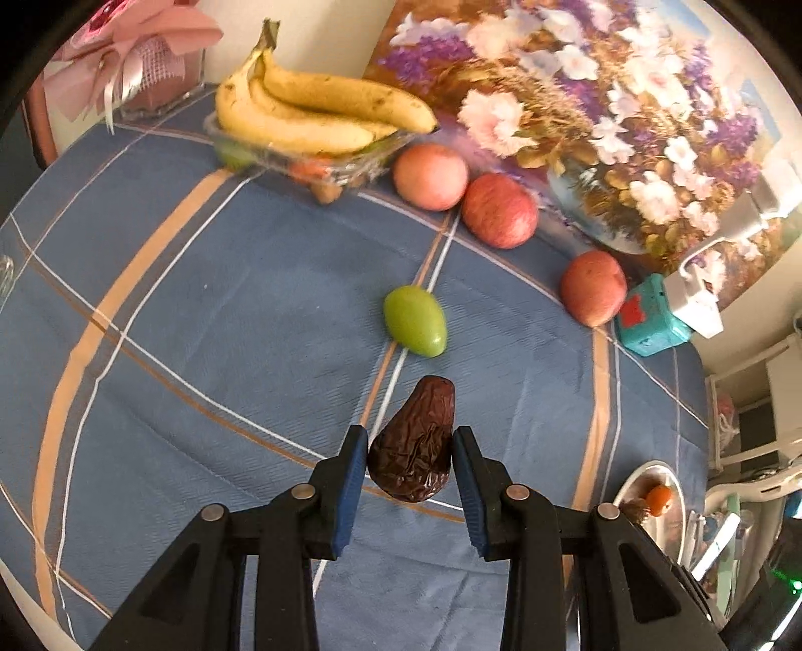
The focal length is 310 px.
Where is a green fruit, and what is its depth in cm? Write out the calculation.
Pixel: (415, 320)
Edge pixels: (408, 285), (422, 356)
Size in the image = √((422 - 408)² + (356 - 285)²) = 72 px
Real size ≈ 5.1 cm
Depth = focal length · real size / size in the image = 310 · 5.1 / 72 = 22.0 cm
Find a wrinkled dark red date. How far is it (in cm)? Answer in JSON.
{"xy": [413, 445], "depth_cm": 11.6}
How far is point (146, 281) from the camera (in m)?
0.17
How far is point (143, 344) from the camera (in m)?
0.16
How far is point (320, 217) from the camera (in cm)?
24.2
